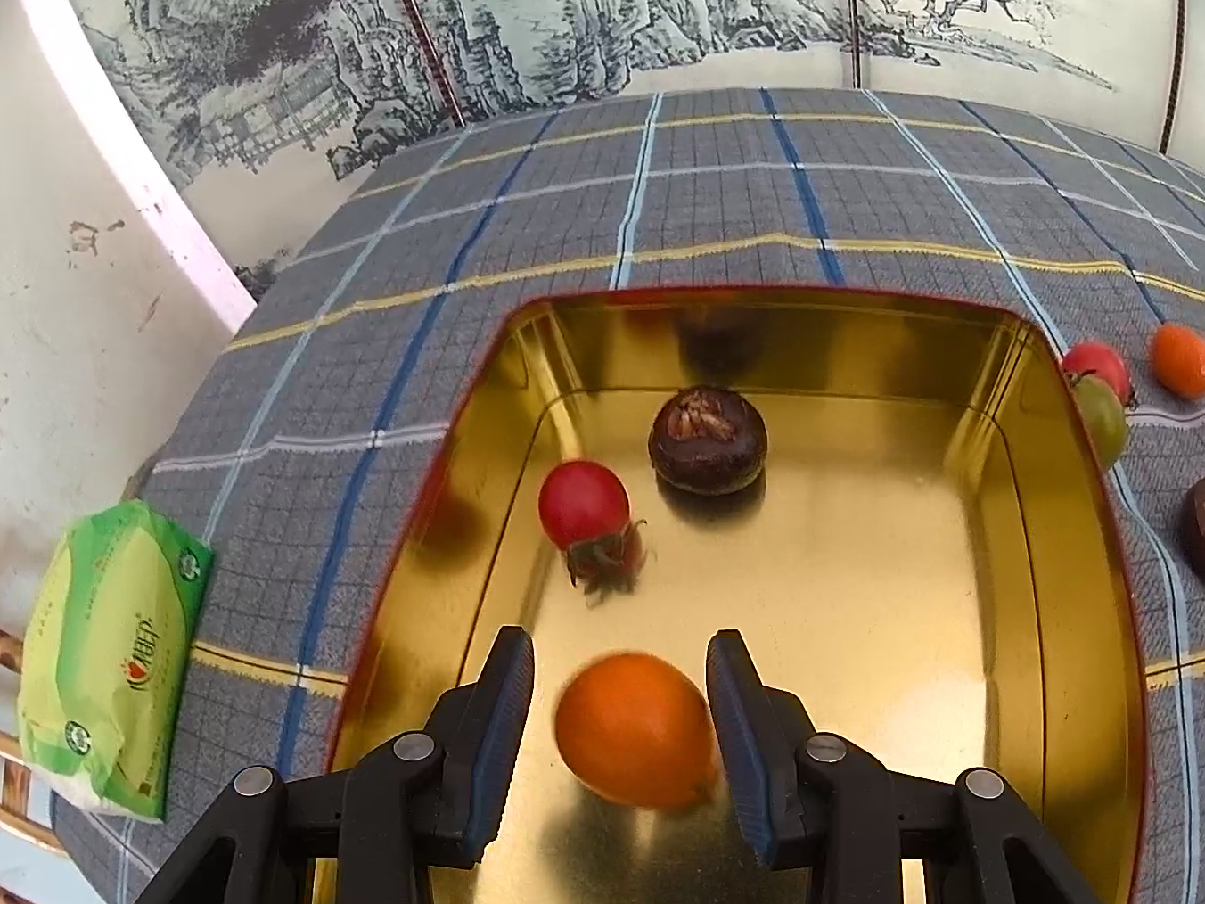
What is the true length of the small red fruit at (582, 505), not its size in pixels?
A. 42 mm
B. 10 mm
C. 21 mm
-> A. 42 mm
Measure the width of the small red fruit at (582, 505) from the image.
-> 23 mm
